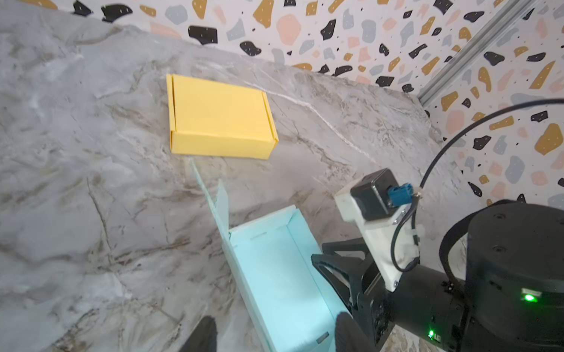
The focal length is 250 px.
1. Okay, how far behind the spot at x=240, y=339 does the spot at x=321, y=206 sit?
142 mm
2. Can you tell me whether the spot at x=221, y=258 or the spot at x=433, y=7 is closer to the camera?
the spot at x=221, y=258
3. I want the depth gap: how far behind the spot at x=288, y=293 is the spot at x=150, y=44?
128 mm
4. Estimate the distance between the camera and the spot at x=146, y=288.
261 mm
